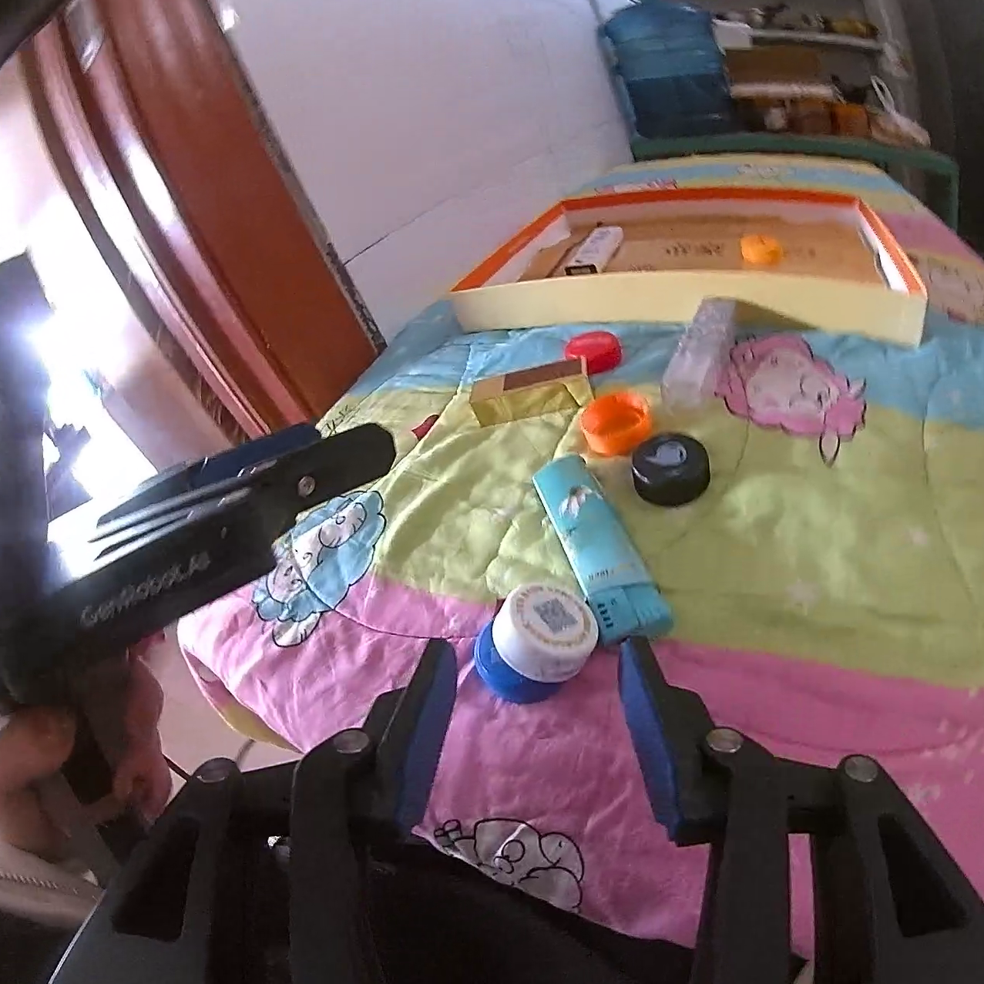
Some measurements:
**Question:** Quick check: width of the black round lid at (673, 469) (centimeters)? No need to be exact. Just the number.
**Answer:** 3

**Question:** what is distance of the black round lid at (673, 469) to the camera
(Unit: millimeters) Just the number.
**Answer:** 165

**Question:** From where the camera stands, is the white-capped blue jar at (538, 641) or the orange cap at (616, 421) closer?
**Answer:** white-capped blue jar

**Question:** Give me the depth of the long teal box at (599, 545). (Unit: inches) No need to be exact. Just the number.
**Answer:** 6

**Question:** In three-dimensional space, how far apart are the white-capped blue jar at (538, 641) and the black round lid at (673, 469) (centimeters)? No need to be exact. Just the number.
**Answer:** 8

